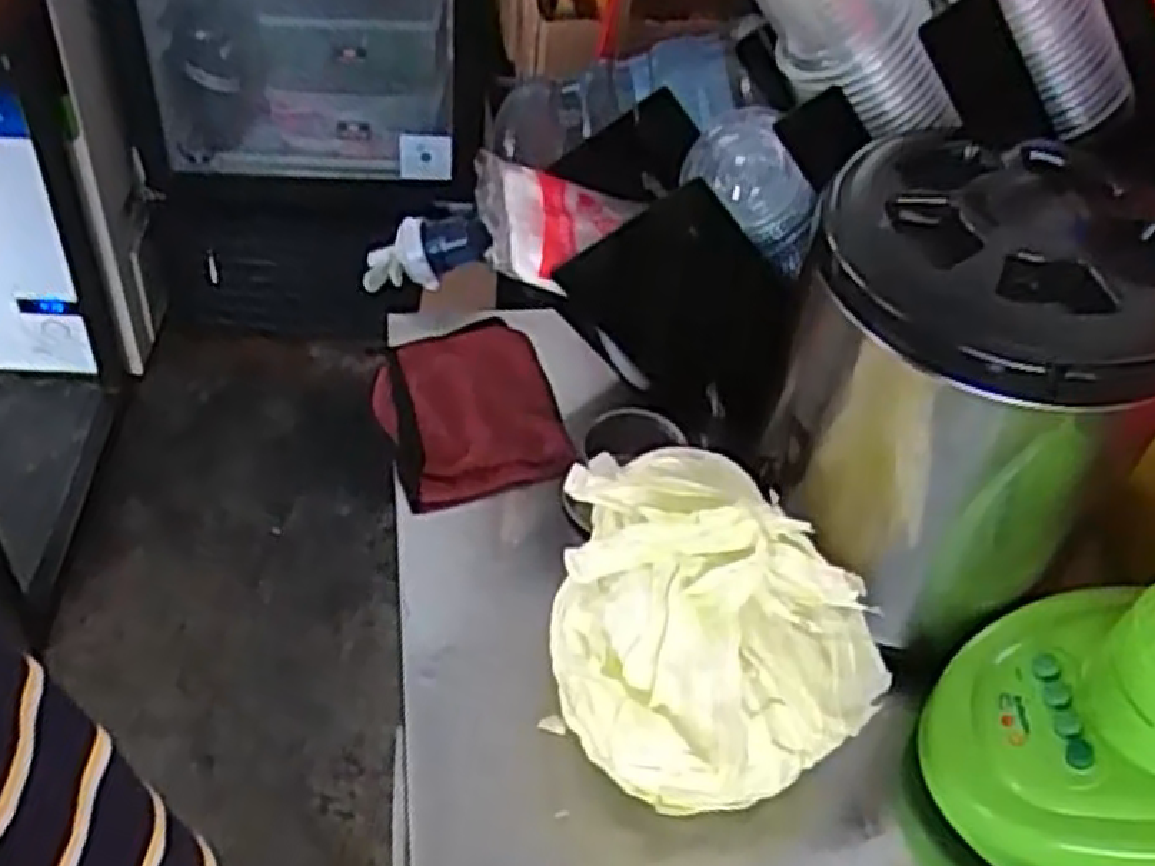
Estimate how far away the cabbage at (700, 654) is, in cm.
62.3
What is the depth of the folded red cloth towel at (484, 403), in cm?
84.6
